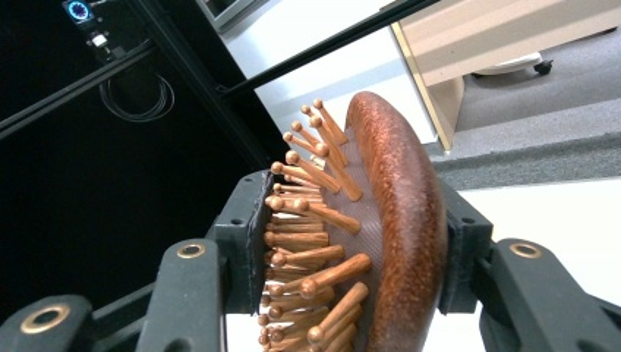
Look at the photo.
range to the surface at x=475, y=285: 0.08 m.
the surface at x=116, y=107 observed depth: 1.21 m.
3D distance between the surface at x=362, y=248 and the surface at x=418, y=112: 1.36 m.
